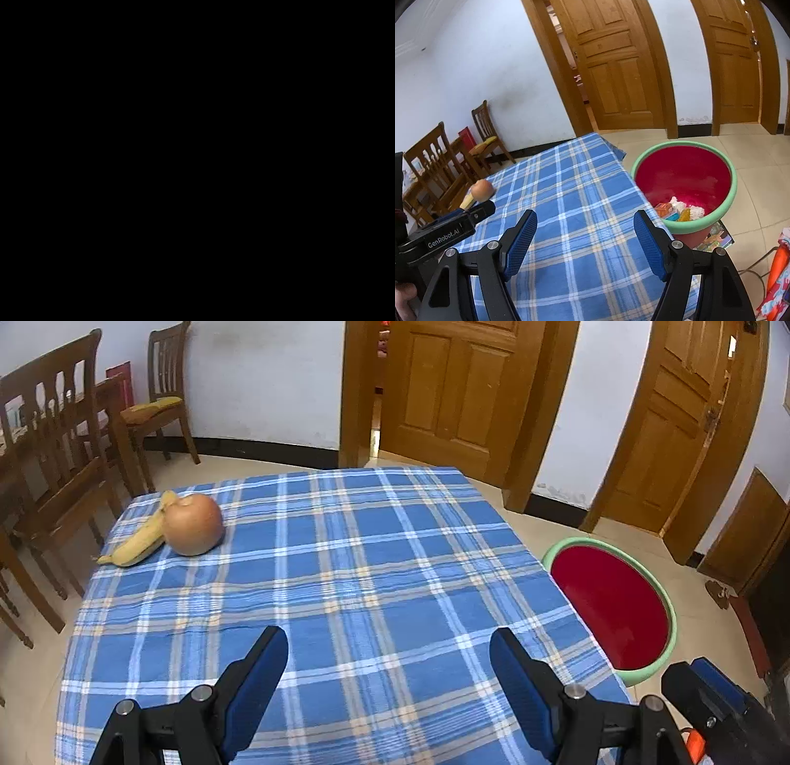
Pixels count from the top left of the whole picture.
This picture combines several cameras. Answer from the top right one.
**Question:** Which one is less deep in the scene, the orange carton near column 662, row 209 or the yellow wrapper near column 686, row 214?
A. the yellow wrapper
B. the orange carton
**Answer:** A

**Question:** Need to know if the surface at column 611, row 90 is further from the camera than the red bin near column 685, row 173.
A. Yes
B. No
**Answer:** A

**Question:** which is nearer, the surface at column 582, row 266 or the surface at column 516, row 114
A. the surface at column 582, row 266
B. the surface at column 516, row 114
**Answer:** A

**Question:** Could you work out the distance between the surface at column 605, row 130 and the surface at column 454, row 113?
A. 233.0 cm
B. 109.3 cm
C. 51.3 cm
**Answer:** A

